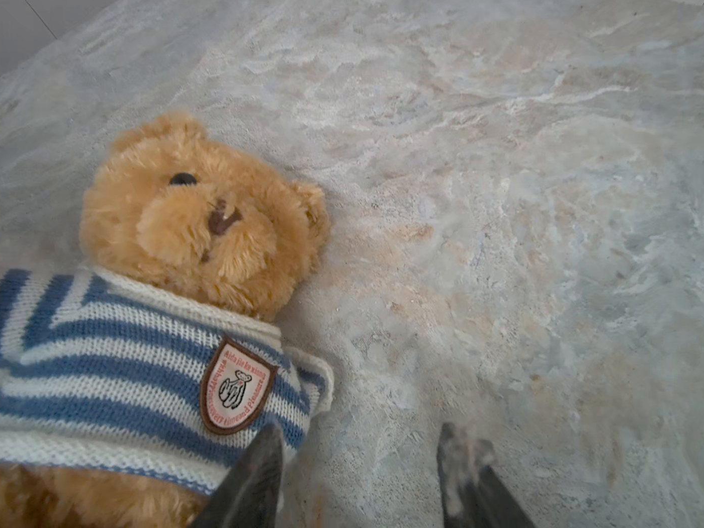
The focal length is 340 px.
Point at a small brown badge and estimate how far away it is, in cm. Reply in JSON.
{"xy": [239, 375], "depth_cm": 16.1}
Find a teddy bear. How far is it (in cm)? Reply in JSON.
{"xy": [145, 365], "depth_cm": 14.2}
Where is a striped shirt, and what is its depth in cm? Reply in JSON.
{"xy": [101, 348], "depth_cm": 14.0}
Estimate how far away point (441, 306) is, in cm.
23.3
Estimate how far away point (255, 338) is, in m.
0.177
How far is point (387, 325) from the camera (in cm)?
23.0
